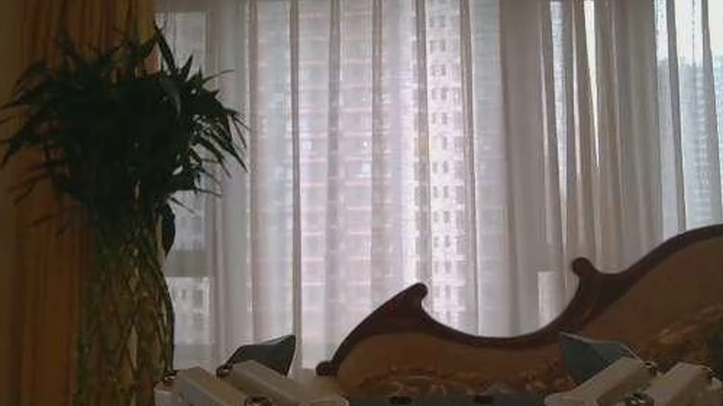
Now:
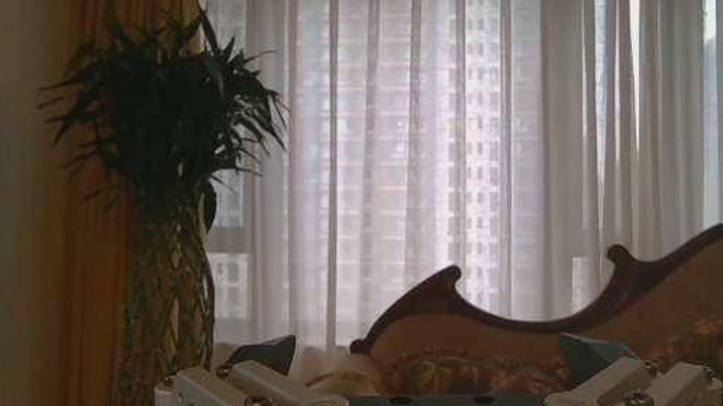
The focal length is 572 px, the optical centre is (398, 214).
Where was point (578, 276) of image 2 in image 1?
[544, 290]
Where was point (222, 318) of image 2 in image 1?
[186, 344]
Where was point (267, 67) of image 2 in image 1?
[227, 87]
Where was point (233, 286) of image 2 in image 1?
[198, 311]
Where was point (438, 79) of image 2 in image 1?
[401, 99]
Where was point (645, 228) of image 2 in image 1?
[607, 241]
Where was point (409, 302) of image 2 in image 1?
[376, 321]
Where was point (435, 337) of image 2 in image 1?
[402, 356]
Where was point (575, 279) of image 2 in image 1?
[541, 293]
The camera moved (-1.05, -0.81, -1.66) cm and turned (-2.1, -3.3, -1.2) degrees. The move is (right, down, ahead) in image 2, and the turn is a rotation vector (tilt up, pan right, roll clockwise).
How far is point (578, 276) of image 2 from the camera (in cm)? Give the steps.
Match in image 1: (544, 290)
Lens distortion: small
Corrected for the turn = (544, 290) rotated by (2.1, 3.3, 1.2) degrees = (578, 273)
Disparity in y = 273 - 276 = -3 px, too small to triangulate
Depth by eye ~ 249.2 cm
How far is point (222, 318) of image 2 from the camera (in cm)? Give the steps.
Match in image 1: (186, 344)
Lens distortion: small
Corrected for the turn = (186, 344) rotated by (2.1, 3.3, 1.2) degrees = (222, 316)
Disparity in y = 316 - 318 = -2 px, too small to triangulate
Depth by eye ~ 263.0 cm
